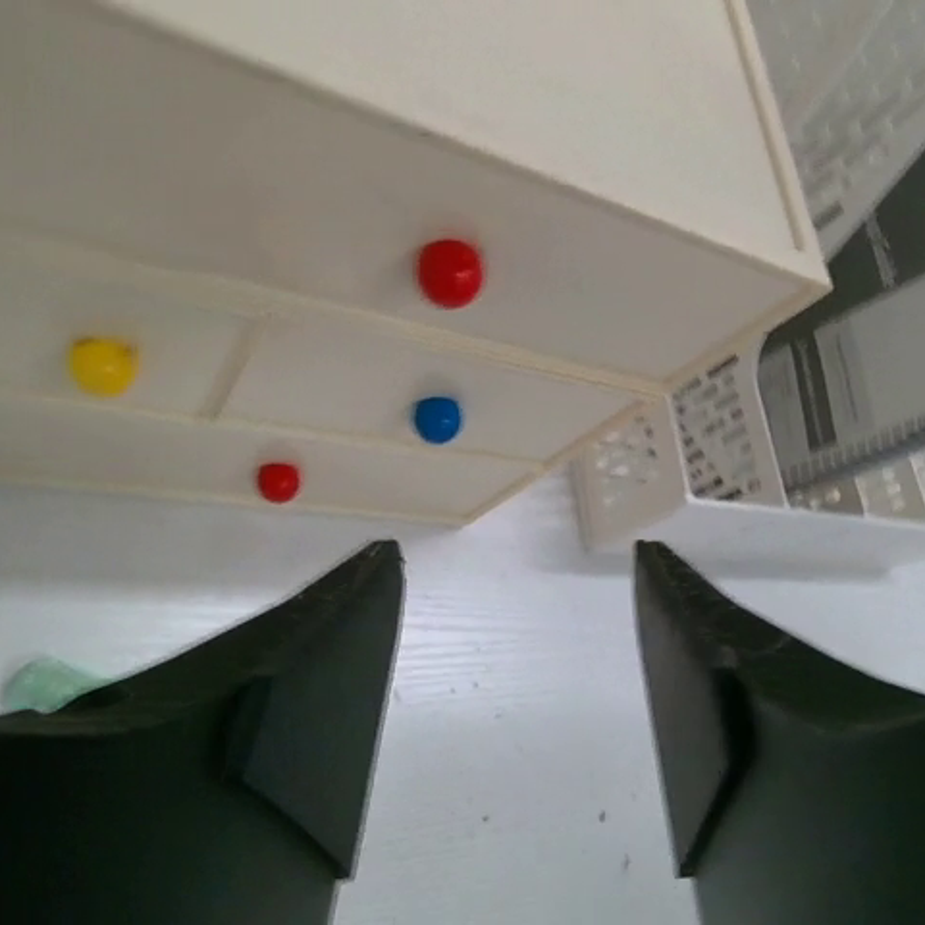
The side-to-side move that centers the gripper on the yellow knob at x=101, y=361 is 4.8 in to the left.
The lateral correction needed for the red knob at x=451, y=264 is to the left.
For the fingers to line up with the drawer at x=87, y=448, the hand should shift 6.5 in to the left.
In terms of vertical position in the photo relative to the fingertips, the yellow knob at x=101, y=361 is further up.
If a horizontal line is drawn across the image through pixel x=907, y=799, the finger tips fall above it.
